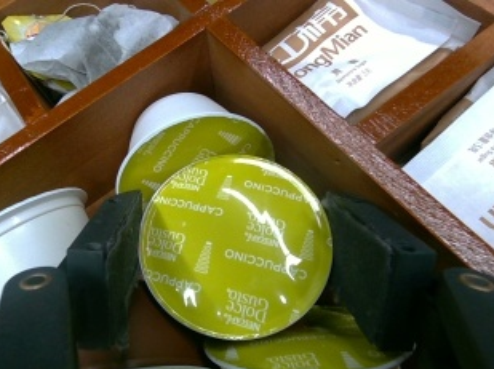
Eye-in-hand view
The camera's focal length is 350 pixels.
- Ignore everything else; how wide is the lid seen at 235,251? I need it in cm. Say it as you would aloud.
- five centimetres
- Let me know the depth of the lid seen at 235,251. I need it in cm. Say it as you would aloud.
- eight centimetres
